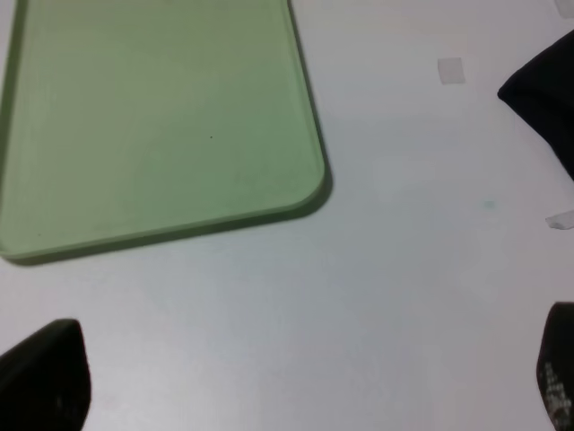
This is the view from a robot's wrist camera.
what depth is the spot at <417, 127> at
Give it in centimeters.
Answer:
44.6 cm
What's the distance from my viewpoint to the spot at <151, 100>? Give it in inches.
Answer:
19.2 in
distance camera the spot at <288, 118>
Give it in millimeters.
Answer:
463 mm
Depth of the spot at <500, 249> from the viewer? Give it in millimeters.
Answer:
387 mm
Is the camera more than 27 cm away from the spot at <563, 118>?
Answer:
Yes
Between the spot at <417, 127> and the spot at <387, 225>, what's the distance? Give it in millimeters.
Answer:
95 mm
